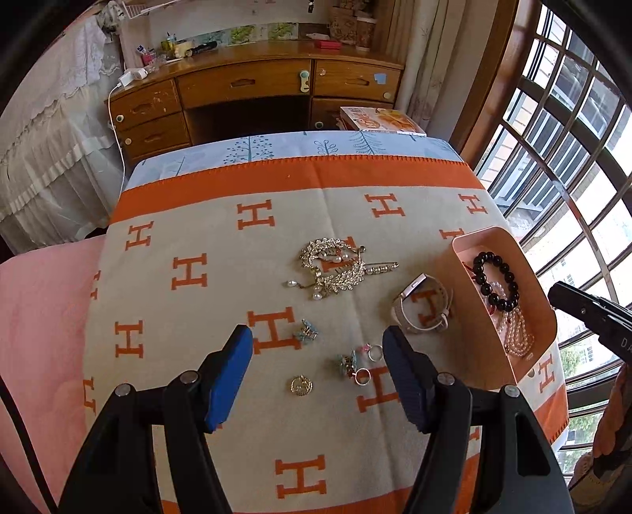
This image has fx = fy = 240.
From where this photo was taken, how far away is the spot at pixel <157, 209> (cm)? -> 29.7 cm
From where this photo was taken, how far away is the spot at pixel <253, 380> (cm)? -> 20.5 cm
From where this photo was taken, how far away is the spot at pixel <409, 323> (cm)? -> 22.2 cm
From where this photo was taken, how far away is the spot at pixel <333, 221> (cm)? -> 29.8 cm
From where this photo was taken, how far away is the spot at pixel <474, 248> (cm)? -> 28.9 cm
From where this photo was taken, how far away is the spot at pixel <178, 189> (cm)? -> 31.7 cm
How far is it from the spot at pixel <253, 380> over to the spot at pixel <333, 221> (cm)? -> 20.4 cm
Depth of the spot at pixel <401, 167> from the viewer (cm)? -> 36.4 cm
